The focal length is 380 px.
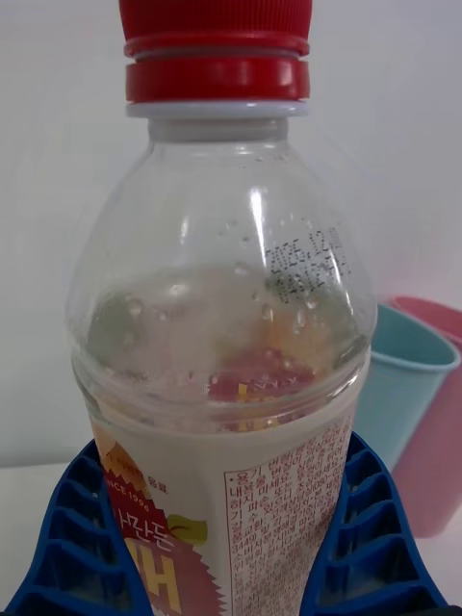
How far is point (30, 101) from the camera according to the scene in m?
0.250

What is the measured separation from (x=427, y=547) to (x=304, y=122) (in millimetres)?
438

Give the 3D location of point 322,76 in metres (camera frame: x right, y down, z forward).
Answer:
(0.077, -0.194, 0.311)

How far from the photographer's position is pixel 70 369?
340mm

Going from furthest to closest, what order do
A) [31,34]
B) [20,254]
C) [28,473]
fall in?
1. [28,473]
2. [20,254]
3. [31,34]

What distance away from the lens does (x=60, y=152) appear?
0.879ft

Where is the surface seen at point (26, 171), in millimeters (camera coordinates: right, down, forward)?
(-144, -98, 266)

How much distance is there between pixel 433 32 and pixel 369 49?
0.069 meters

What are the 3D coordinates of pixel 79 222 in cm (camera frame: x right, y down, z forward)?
(-11.6, -6.8, 29.2)

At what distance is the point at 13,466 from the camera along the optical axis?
356 millimetres

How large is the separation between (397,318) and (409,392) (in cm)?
13.6

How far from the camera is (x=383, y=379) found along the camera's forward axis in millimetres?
255

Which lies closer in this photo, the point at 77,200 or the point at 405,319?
the point at 77,200

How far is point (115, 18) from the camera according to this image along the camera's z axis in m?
0.247

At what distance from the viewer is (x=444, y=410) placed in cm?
35.8

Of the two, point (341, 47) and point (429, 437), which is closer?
point (341, 47)

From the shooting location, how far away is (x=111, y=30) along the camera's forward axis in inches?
9.81

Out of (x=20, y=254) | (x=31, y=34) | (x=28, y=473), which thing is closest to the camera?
(x=31, y=34)

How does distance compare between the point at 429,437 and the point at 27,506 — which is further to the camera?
the point at 429,437

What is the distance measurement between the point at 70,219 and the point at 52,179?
3.1 cm

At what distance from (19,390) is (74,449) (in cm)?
8.9

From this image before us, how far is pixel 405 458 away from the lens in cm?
38.3

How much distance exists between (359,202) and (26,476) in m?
0.411
